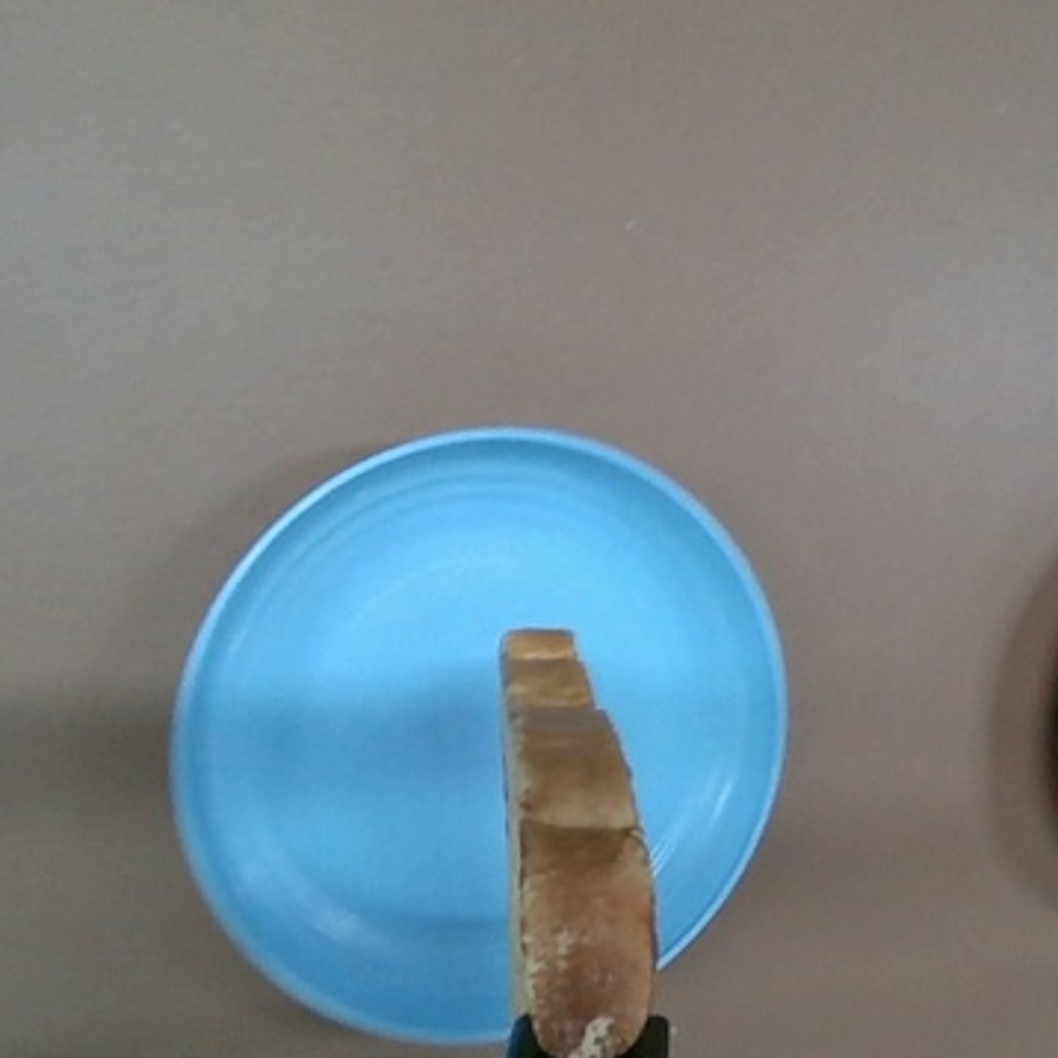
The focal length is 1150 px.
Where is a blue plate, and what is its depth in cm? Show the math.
Location: (338, 758)
Edges: (189, 862), (759, 596)
Apparent size = sqrt((759 - 189)^2 + (862 - 596)^2) = 629 px
Real size: about 20.4 cm
Distance from the camera = focal length * real size / apparent size = 1150 * 20.4 / 629 = 37.3 cm
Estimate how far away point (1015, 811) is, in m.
0.492
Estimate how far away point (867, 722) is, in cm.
45.3
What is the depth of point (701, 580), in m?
0.399
